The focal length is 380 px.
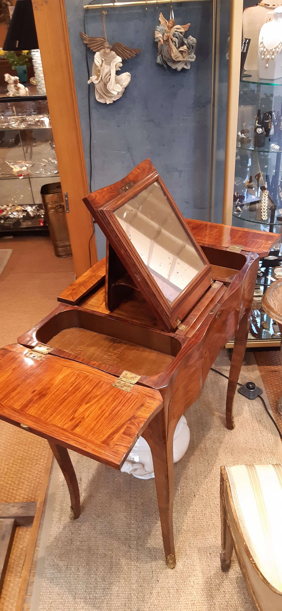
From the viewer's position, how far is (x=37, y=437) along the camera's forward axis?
180 cm

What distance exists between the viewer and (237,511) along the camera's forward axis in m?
0.94

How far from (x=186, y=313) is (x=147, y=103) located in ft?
4.47

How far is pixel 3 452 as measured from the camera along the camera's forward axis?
5.72 ft

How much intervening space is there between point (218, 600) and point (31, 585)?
0.61m

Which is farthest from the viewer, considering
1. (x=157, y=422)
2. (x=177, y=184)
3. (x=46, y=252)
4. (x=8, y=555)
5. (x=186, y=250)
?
(x=46, y=252)

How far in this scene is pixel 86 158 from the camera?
80.7 inches

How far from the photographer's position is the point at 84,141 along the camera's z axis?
200cm

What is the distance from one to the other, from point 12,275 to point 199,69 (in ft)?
6.51

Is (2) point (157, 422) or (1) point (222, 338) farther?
(1) point (222, 338)

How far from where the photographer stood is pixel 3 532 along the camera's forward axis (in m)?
1.39

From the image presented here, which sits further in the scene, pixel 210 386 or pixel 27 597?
pixel 210 386

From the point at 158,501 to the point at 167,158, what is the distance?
1.68m

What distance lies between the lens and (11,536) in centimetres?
141

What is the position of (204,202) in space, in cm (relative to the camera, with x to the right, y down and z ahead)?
(36, -60, 220)

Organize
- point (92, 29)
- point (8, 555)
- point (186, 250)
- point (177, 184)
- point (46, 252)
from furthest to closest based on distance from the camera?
1. point (46, 252)
2. point (177, 184)
3. point (92, 29)
4. point (8, 555)
5. point (186, 250)

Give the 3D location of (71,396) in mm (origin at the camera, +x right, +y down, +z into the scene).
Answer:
(-146, 191, 801)

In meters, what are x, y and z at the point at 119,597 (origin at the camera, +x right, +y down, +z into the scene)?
(-0.07, 0.94, 1.24)

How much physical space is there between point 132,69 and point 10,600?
2208mm

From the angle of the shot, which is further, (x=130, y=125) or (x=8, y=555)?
(x=130, y=125)

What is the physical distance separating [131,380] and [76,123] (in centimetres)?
158

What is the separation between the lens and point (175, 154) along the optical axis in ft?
6.75

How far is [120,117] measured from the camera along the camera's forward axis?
6.34ft
